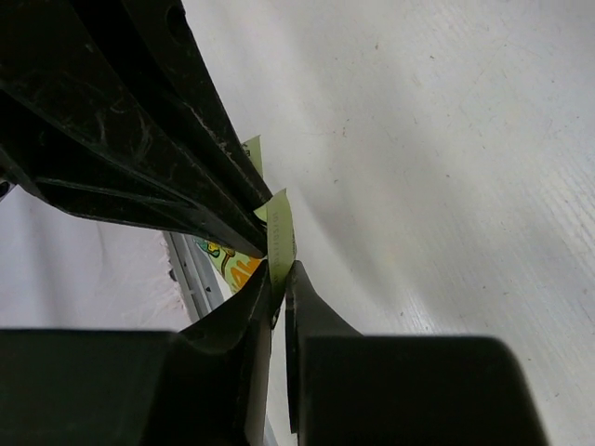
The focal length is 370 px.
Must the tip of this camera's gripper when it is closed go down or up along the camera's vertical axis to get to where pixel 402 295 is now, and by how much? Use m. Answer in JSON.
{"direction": "down", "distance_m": 0.024}

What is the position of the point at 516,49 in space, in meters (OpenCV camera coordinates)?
(0.115, -0.094, 0.189)

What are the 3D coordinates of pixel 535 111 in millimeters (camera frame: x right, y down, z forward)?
(122, -60, 185)

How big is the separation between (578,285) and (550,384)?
0.05 meters

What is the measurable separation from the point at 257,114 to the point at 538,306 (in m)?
0.23

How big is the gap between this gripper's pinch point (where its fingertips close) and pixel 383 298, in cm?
10.2

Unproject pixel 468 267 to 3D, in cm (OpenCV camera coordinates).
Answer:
(9.5, 2.1, 20.1)

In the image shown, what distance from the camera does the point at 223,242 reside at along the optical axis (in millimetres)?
138

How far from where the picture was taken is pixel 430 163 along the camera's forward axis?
8.37 inches

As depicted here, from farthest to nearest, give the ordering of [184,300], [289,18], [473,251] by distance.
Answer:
[184,300]
[289,18]
[473,251]

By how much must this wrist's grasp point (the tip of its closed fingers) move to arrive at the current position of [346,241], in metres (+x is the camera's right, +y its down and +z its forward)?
(0.038, -0.008, 0.093)

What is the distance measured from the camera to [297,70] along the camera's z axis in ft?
0.87

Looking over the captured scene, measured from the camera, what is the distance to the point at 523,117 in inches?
7.37

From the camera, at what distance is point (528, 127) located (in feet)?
0.61

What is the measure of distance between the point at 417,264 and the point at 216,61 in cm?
23.7

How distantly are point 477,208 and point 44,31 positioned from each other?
198 mm

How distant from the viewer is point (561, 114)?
0.18m

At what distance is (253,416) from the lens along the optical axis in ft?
0.22

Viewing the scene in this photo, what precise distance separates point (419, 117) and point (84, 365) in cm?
22.1

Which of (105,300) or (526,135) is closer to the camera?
(526,135)

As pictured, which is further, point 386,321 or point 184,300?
point 184,300

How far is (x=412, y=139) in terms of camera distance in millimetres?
219

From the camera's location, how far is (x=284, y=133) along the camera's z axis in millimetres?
270

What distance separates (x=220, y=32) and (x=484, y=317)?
0.29 m

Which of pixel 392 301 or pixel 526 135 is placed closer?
pixel 526 135

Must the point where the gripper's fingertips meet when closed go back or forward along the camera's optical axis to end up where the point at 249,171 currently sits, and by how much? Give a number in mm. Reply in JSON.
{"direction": "back", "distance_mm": 22}

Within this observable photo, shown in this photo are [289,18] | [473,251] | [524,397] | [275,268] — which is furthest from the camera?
[289,18]
